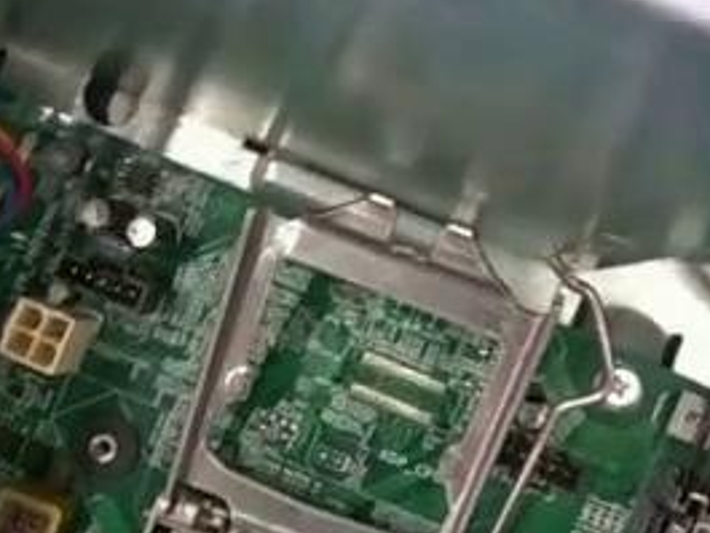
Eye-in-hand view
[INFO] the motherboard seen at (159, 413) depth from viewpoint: 0.185 meters
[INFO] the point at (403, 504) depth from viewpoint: 0.181 meters
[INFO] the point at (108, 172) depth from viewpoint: 0.187 meters
